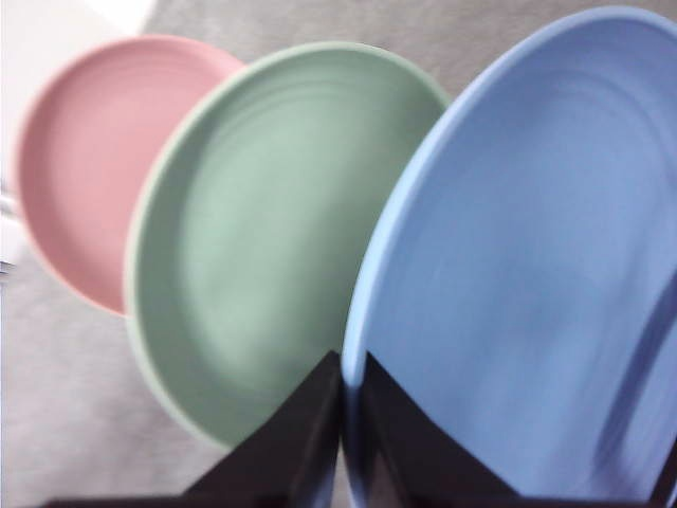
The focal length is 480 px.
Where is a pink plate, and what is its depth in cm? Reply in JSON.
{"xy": [97, 127], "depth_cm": 32.6}
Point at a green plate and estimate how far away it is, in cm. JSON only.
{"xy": [267, 191], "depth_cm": 21.3}
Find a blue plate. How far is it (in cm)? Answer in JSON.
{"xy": [515, 295], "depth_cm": 16.3}
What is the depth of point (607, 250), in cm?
18.3
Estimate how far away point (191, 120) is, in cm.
17.4
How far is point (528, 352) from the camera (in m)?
0.173
